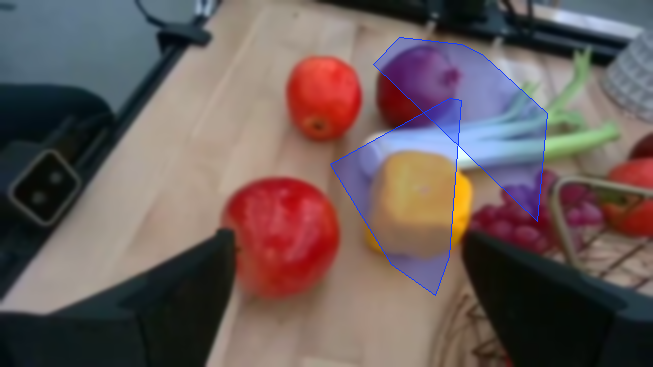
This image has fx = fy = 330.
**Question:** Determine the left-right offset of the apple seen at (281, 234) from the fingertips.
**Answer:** Left: 4 centimetres

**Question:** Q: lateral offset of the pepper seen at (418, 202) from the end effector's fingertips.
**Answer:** Right: 5 centimetres

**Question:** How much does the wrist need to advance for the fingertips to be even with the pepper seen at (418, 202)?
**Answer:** 11 centimetres

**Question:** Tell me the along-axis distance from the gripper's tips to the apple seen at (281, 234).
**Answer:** 8 centimetres

